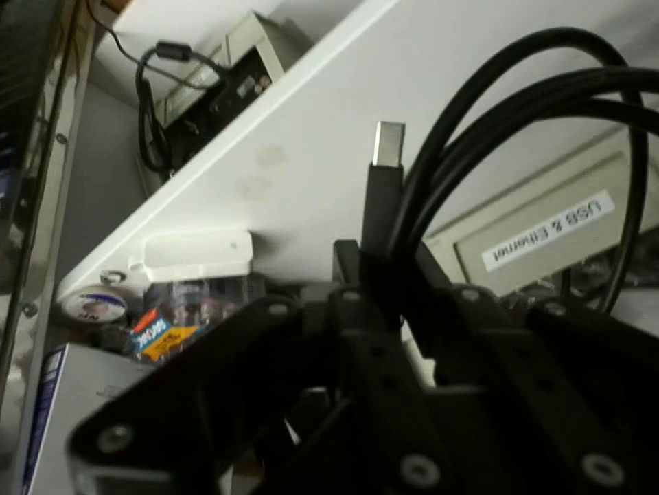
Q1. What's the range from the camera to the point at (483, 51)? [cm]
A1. 25.8 cm.

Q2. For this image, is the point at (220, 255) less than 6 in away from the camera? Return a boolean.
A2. False

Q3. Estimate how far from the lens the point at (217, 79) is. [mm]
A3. 494 mm.

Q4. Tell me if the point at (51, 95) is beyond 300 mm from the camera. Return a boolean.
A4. True

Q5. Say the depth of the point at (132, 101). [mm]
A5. 590 mm.

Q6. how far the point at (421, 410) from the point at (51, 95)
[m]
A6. 0.506 m.

